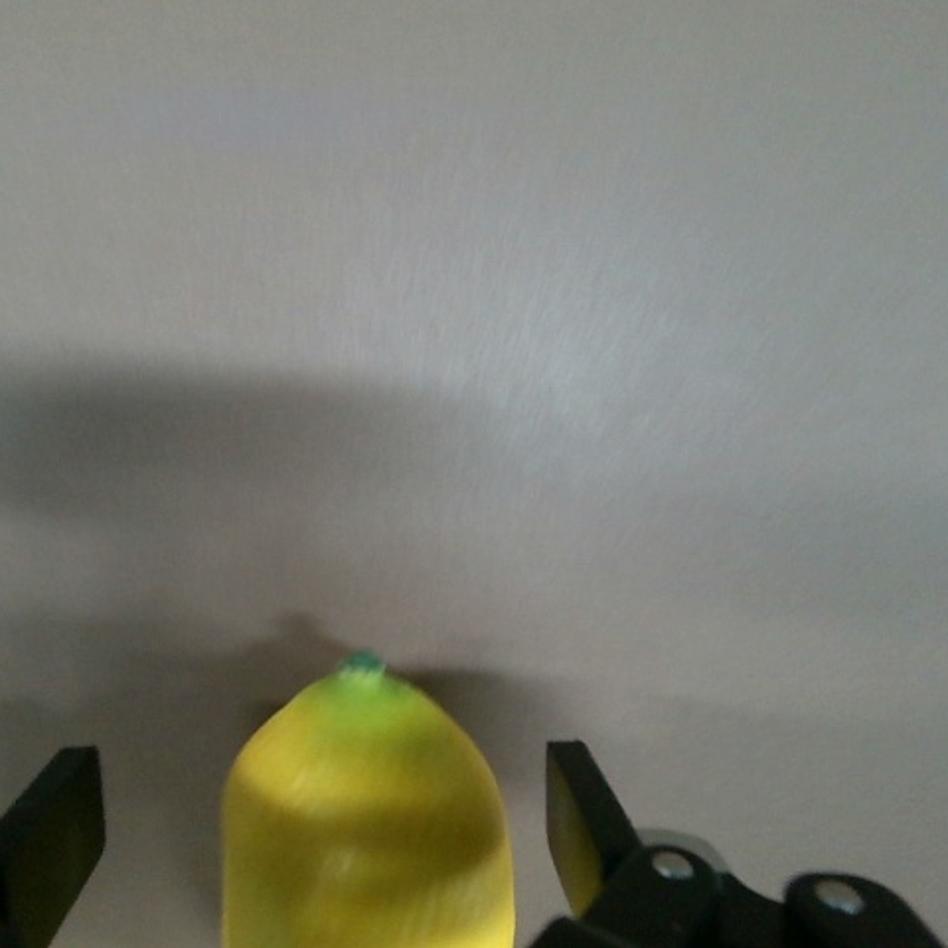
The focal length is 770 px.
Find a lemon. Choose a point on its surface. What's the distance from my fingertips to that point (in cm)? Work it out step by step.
Where the fingertips would meet: pixel (325, 755), depth ≈ 16.4 cm
Lemon: pixel (364, 820), depth ≈ 13.3 cm
Forward = object depth − fingertip depth = 13.3 − 16.4 = -3.1 cm
Right of the fingertips ≈ 0.9 cm
Down from the fingertips ≈ 0.0 cm
Total distance = √(forward² + right² + down²) = √((-3.1)² + 0.9² + 0.0²) = 3.2 cm
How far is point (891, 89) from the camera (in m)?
0.16
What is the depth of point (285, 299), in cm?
16.6
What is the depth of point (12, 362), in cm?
16.6
